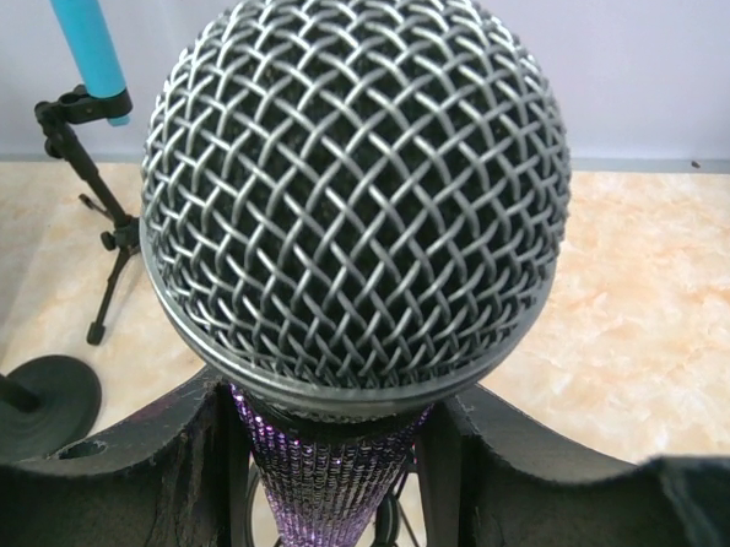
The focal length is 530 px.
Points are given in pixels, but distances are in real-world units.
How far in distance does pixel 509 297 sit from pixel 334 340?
0.079 ft

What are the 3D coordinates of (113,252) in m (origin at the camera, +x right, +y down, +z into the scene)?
(-0.284, -0.024, 0.588)

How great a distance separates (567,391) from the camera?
451mm

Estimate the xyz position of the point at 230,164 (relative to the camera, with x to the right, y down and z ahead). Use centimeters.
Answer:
(-1.6, -1.3, 6.3)

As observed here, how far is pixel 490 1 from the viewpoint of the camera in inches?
19.24

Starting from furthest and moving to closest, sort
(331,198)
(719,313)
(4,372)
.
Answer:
(4,372) → (719,313) → (331,198)

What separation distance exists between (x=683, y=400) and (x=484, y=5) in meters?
0.387

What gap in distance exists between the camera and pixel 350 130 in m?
0.062

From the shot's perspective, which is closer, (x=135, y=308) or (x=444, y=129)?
(x=444, y=129)

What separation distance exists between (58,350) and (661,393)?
1.837 feet

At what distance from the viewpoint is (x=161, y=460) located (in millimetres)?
67

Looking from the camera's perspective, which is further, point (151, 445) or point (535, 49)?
point (535, 49)

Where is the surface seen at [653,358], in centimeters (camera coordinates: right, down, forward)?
(24.8, 7.3, 46.0)

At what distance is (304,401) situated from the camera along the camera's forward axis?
0.238ft

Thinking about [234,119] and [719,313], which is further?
[719,313]

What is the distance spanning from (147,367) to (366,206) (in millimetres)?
496

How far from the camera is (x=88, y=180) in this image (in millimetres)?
491

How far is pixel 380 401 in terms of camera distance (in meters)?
0.072

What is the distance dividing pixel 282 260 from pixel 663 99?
61.0 cm

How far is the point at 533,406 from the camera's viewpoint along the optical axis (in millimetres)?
446

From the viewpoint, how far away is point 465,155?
0.063 meters

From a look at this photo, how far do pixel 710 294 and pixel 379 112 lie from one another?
53.3 centimetres

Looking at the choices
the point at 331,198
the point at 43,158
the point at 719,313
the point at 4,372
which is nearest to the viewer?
the point at 331,198
